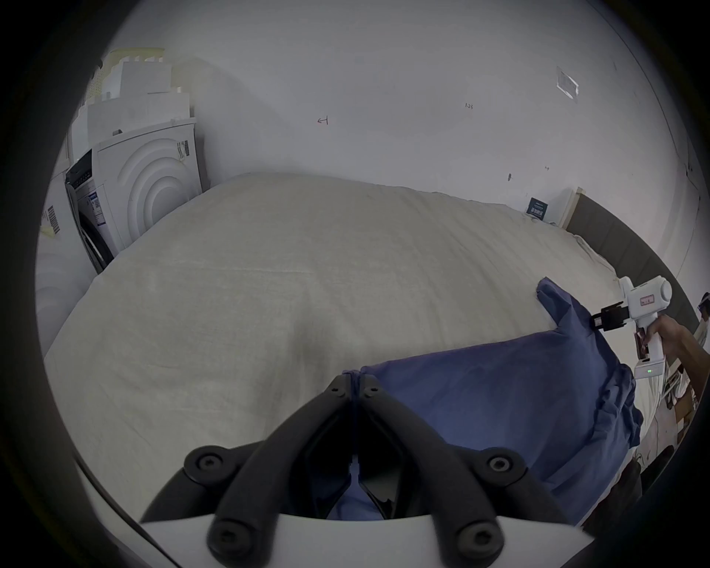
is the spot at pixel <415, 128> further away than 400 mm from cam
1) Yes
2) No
1
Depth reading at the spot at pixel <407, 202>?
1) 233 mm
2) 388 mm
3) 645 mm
3
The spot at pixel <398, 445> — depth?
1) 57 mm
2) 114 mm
1
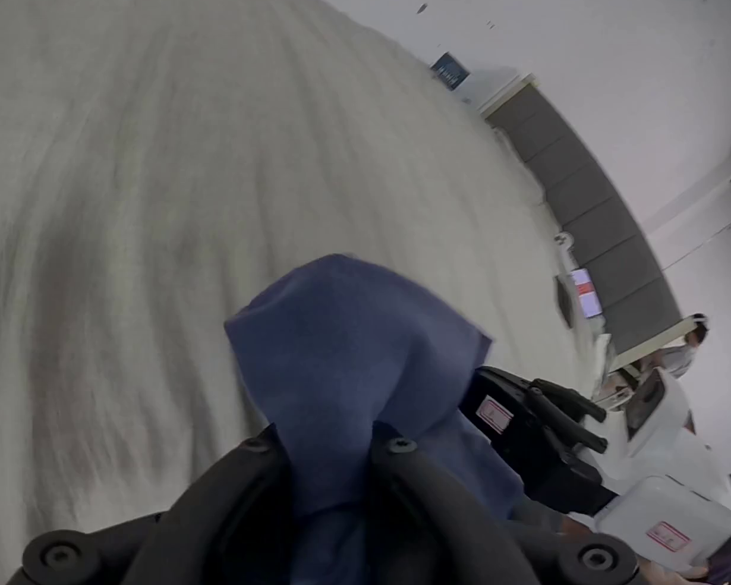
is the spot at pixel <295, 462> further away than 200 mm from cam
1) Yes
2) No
2
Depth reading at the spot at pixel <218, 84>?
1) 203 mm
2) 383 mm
1
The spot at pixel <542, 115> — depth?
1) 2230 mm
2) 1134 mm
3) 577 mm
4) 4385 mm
2
